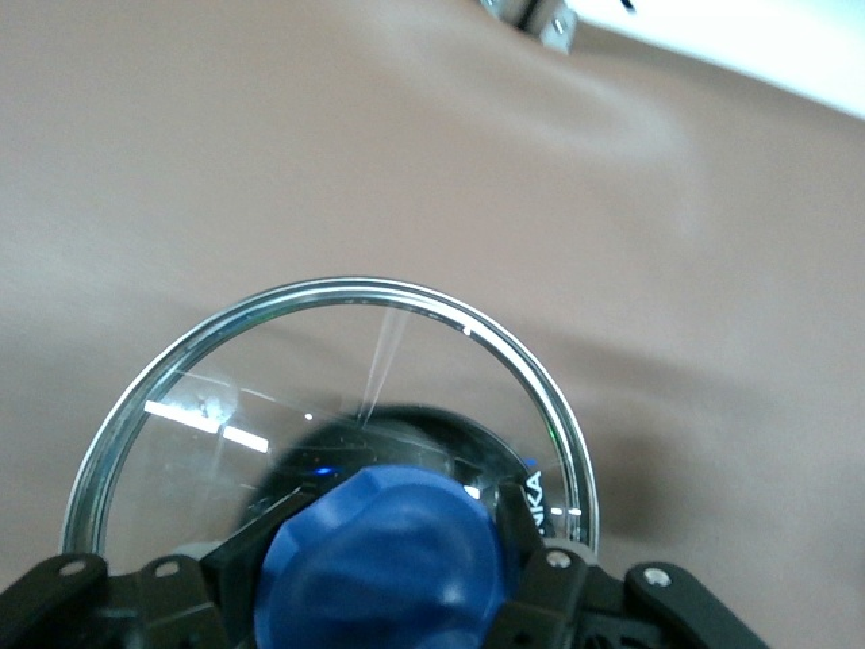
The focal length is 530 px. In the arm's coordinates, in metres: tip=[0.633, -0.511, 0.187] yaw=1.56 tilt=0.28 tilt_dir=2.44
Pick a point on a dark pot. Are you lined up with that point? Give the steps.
Dark pot: at (412, 436)
Going straight down, the gripper lands at: (403, 528)
Gap right in the image ~ 0.010 m
Gap up in the image ~ 0.025 m
Image right, in the arm's axes = (cos(yaw), sin(yaw)) = (cos(1.56), sin(1.56)) = (0.011, 1.000)
Image up, in the arm's axes = (-sin(yaw), cos(yaw)) = (-1.000, 0.011)
Move = gap right * image right + gap up * image up = 0.010 * (0.011, 1.000) + 0.025 * (-1.000, 0.011) = (-0.025, 0.010) m
Target = tip + move = (0.633, -0.511) + (-0.025, 0.010) = (0.608, -0.501) m
Distance to move = sqrt((-0.025)**2 + 0.010**2) = 0.027 m
Lined up (within 0.02 m)? 0.027 >= 0.02, so no
